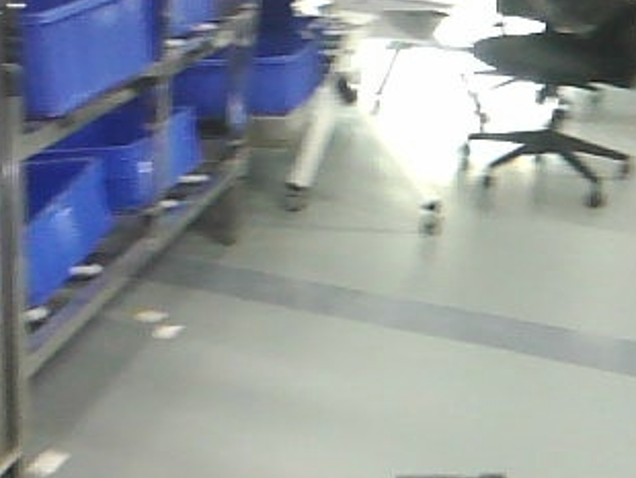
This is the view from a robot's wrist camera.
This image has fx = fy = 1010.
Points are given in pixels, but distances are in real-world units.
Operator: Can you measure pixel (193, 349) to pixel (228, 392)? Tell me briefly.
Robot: As the crow flies, pixel (193, 349) to pixel (228, 392) is 0.21 m.
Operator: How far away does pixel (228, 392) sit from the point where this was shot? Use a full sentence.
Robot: Relative to the camera, pixel (228, 392) sits at a depth of 2.21 m.
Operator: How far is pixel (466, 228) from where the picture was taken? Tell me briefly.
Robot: Pixel (466, 228) appears at a camera distance of 3.29 m.
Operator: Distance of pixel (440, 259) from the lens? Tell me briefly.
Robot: Looking through the camera, pixel (440, 259) is about 3.04 m away.
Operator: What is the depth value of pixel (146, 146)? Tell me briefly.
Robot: The camera is separated from pixel (146, 146) by 2.29 m.
